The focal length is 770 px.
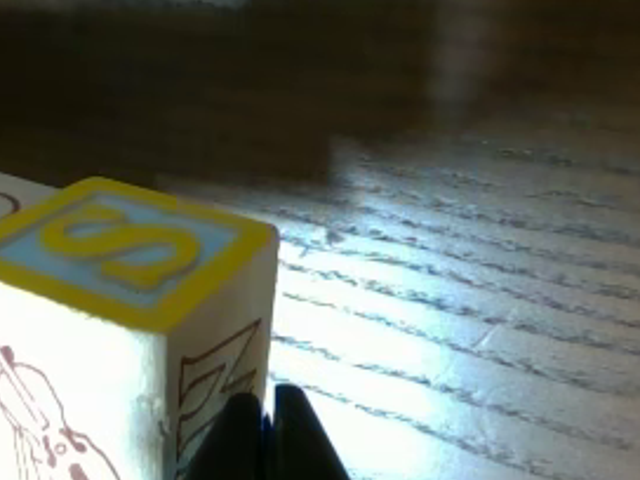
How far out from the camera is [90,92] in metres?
0.127

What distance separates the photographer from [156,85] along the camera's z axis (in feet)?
0.408

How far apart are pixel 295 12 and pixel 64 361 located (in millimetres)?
62

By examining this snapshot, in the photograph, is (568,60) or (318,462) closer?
(318,462)

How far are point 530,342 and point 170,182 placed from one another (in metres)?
0.066

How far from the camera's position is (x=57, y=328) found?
82mm

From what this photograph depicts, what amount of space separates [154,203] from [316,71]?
0.111 feet

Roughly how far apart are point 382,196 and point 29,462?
0.214ft

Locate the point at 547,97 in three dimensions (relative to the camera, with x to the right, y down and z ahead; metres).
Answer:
(0.033, -0.021, 0.112)

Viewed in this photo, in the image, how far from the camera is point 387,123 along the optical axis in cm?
11.9

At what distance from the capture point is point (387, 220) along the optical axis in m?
0.126

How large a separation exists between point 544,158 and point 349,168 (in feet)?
0.096

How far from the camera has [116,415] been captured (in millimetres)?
83

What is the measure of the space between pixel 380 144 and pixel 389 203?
0.033 feet

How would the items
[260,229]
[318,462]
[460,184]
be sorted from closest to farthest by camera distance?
[318,462]
[260,229]
[460,184]

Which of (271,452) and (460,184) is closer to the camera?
(271,452)

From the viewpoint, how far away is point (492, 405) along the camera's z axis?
136 mm

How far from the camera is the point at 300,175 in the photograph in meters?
0.126

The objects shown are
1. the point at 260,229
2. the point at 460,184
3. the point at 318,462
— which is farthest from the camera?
the point at 460,184

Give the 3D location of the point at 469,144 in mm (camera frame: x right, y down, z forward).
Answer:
(22, -15, 118)

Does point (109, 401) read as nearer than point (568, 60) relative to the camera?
Yes

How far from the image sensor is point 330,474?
73mm

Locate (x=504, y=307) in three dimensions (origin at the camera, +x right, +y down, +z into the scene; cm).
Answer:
(2.9, 1.1, 12.8)
